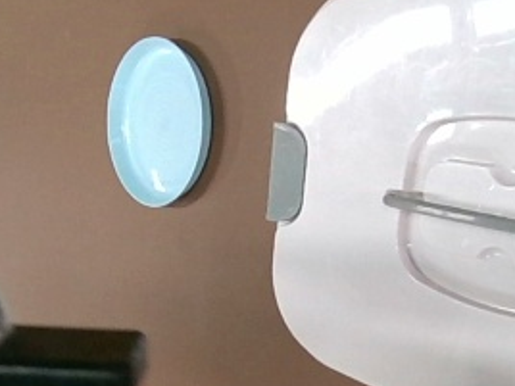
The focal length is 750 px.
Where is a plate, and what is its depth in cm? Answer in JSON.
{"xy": [158, 91], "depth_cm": 80.5}
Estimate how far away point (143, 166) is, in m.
0.84
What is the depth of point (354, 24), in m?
0.43
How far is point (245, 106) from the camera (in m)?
0.72
